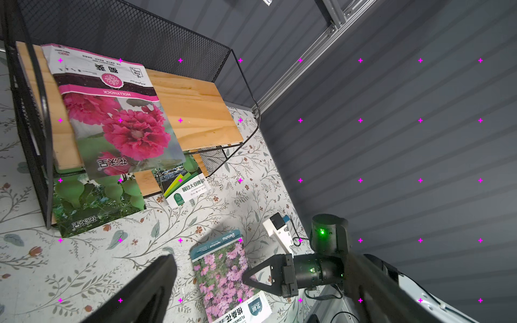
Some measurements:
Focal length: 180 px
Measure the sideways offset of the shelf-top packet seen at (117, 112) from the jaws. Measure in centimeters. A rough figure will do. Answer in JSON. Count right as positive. {"right_cm": -18}
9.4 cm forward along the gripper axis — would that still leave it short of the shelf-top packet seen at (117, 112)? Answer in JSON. {"answer": true}
